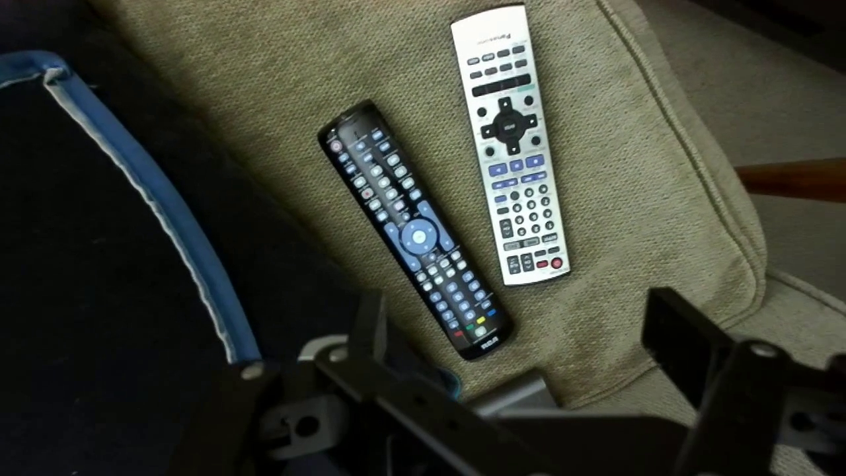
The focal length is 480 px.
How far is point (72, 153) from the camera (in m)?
0.238
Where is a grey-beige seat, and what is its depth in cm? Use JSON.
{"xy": [628, 198], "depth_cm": 35.9}
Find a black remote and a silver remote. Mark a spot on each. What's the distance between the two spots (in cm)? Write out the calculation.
Black remote: at (417, 234), depth ≈ 34.1 cm
Silver remote: at (513, 145), depth ≈ 33.6 cm
Difference across the image ≈ 9.1 cm
Depth difference = 34.1 - 33.6 = 0.5 cm
Total distance = √(difference across the image² + depth difference²) = √(9.1² + 0.5²) = 9.1 cm
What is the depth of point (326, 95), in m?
0.354
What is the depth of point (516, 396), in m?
0.379
